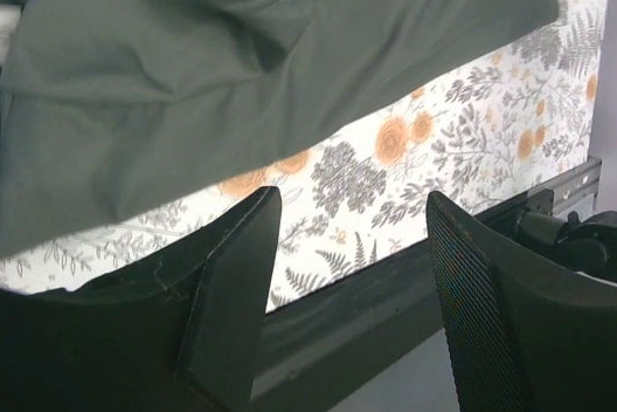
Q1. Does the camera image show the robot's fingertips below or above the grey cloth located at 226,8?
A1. below

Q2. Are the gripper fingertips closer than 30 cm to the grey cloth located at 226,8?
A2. yes

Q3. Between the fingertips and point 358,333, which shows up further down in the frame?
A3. point 358,333

